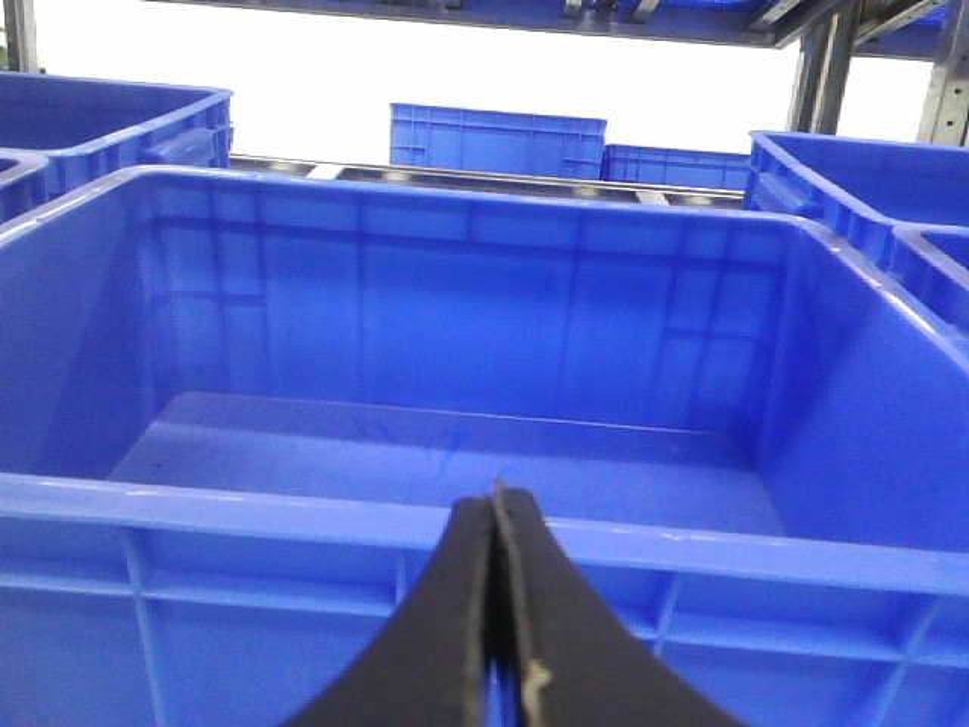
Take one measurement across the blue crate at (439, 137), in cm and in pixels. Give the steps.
Real size ≈ 39.5 cm
Edges: (390, 133), (601, 150)
Size in the image = sqrt((601 - 390)^2 + (150 - 133)^2) = 212 px
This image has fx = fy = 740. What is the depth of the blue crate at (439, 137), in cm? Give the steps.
Distance = focal length * real size / size in the image = 740 * 39.5 / 212 = 137.9 cm
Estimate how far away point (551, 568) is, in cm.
8.9
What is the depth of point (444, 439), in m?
0.489
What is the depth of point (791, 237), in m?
0.447
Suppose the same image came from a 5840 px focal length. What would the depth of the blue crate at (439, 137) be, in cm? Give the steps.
Distance = focal length * real size / size in the image = 5840 * 39.5 / 212 = 1088.1 cm
